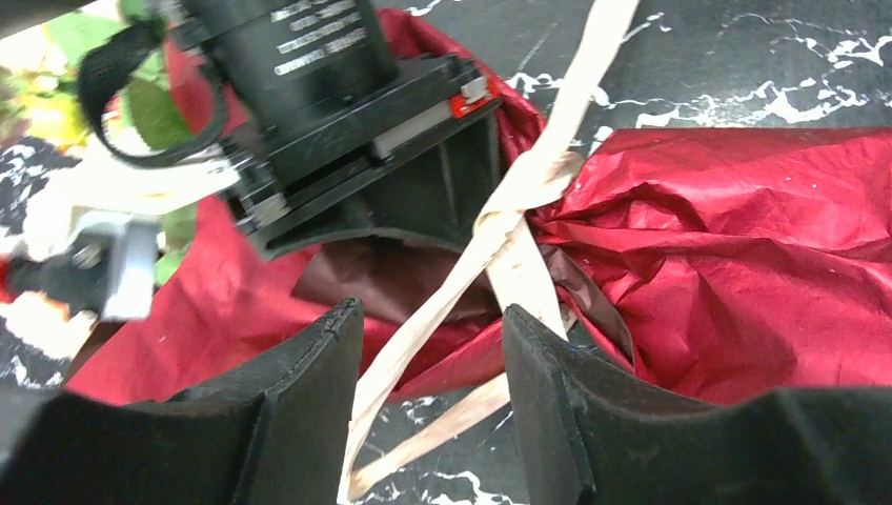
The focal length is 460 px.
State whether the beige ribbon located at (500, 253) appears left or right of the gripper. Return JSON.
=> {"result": "right"}
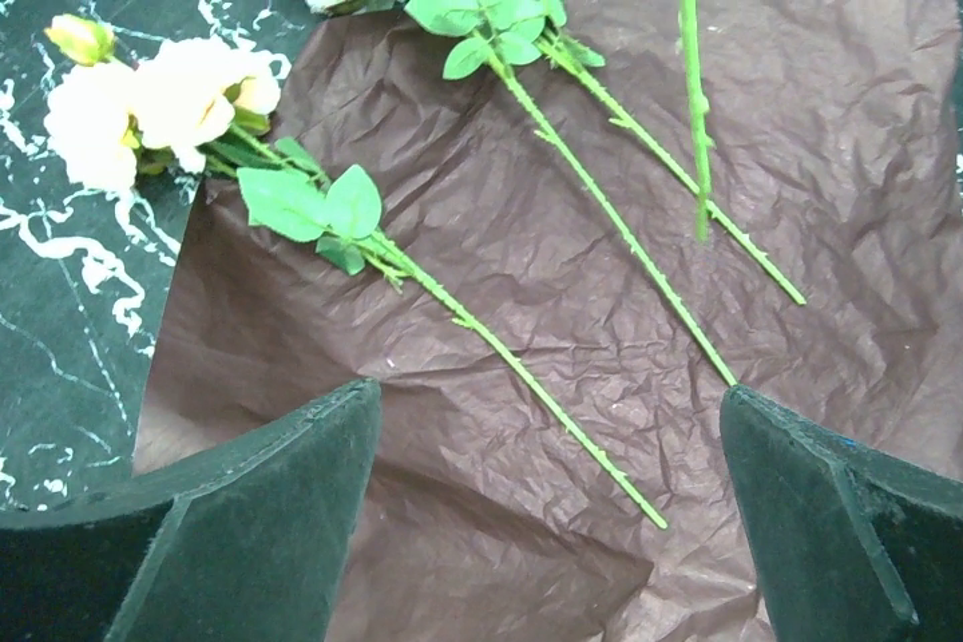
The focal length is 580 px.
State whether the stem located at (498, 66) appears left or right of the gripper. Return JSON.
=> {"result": "left"}
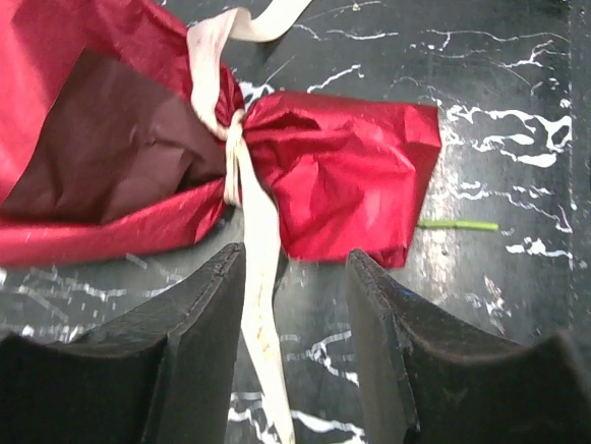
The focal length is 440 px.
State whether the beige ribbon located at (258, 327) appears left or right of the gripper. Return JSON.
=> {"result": "left"}
